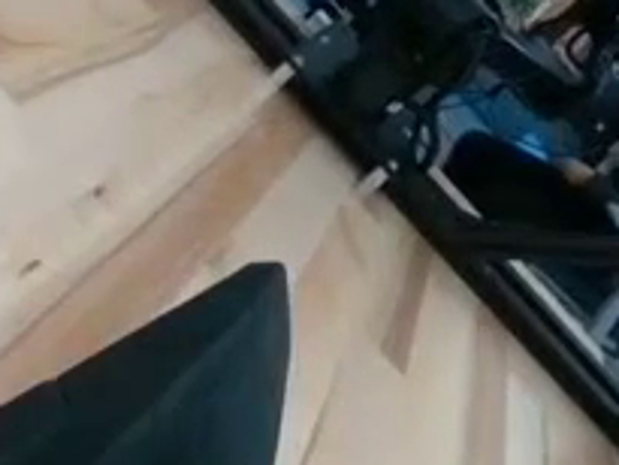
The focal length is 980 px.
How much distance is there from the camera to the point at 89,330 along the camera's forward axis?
389mm

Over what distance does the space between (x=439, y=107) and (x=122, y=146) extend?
31.4 centimetres

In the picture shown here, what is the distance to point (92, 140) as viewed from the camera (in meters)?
0.482

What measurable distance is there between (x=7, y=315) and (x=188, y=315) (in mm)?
284

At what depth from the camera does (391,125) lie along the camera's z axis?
2.509 feet

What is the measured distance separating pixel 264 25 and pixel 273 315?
2.234 ft

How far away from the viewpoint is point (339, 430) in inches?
19.01

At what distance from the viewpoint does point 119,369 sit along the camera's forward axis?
0.271ft

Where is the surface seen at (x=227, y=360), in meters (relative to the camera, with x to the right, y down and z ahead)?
(-0.007, 0.011, 0.088)

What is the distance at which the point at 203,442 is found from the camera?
0.084 m

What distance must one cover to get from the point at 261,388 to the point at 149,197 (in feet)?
1.316

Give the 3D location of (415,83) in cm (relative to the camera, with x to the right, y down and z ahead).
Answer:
(8.2, -11.5, 74.2)

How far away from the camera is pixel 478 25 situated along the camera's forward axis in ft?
2.290

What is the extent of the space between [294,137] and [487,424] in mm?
237

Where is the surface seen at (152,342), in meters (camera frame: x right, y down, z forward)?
(-0.013, 0.009, 0.088)

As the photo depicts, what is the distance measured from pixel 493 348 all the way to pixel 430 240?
4.12 inches

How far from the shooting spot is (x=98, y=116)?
1.650ft

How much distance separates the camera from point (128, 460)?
7.1 centimetres
